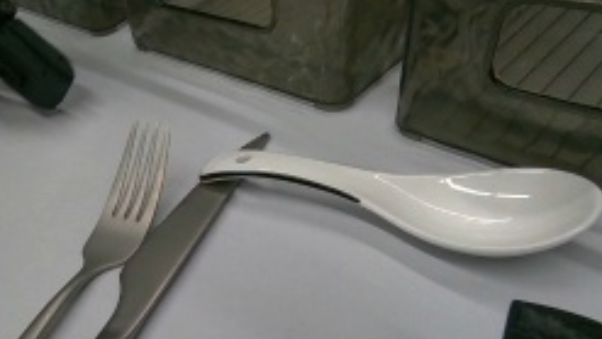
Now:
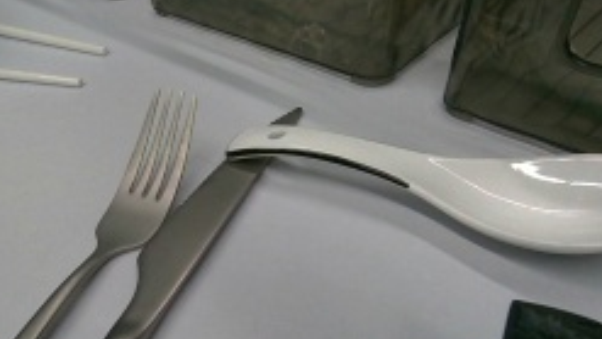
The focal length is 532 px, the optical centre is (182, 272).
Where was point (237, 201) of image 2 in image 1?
[210, 219]
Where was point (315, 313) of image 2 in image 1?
[278, 317]
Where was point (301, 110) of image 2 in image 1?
[268, 135]
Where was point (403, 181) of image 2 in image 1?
[355, 197]
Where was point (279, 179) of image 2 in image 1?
[247, 198]
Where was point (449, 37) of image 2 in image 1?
[399, 66]
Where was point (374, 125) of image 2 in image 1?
[334, 147]
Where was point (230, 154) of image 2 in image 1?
[203, 178]
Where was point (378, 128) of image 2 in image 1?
[338, 149]
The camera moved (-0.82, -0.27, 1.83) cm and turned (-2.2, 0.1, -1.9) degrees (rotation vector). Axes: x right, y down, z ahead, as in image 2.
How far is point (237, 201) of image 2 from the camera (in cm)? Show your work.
In image 1: (210, 219)
Lens distortion: small
Without the rotation = (210, 219) rotated by (2.2, -0.1, 1.9) degrees = (211, 199)
Shift in x = 211 − 237 = -26 px
Pixels from centre = 211 − 182 = 29 px
Depth = (focal length × move right − pixels from centre × move ahead) / shift = (532 × (-0.82) − 29 × 1.83) / (-26) = (-436.24 − 53.07) / (-26) = -489.31 / (-26) = 18.8 cm
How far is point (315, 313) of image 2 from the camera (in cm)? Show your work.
In image 1: (278, 317)
Lens distortion: small
Without the rotation = (278, 317) rotated by (2.2, -0.1, 1.9) degrees = (276, 300)
Shift in x = 276 − 315 = -39 px
Pixels from centre = 276 − 182 = 94 px
Depth = (focal length × move right − pixels from centre × move ahead) / shift = (532 × (-0.82) − 94 × 1.83) / (-39) = (-436.24 − 172.02) / (-39) = -608.26 / (-39) = 15.6 cm
